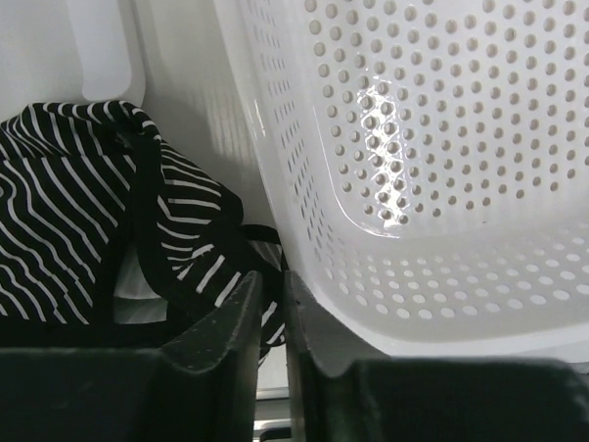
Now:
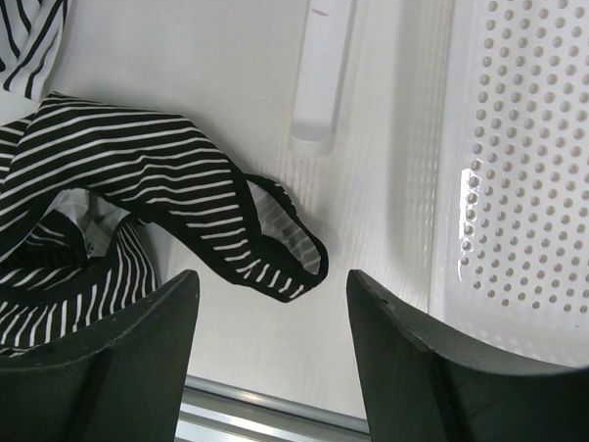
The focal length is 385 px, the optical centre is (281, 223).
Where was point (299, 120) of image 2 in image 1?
[91, 74]
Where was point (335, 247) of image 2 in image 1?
hidden
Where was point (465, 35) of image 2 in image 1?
out of view
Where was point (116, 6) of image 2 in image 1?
out of view
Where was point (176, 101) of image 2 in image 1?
out of view
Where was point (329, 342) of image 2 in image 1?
hidden
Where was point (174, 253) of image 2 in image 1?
hidden
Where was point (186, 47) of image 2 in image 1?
out of view
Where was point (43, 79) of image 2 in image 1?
out of view
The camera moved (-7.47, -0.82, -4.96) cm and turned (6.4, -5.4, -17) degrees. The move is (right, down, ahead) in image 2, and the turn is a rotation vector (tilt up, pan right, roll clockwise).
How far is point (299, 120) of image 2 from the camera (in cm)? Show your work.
Same point in image 1: (91, 74)
Lens distortion: small
With the camera's turn undone = (91, 74) rotated by (-6.4, 5.4, 17) degrees = (182, 86)
Disparity in x = 182 - 299 = -117 px
Pixels from centre = 182 - 281 = -99 px
Depth = (focal length · move right - pixels from centre · move ahead) / disparity = (385 · (-7.47) - (-99) · (-4.96)) / (-117) = (-2875.95 - 491.04) / (-117) = -3366.99 / (-117) = 28.8 cm
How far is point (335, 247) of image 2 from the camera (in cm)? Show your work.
Same point in image 1: hidden, so can't triangulate
Depth by eye ≈ 31.2 cm
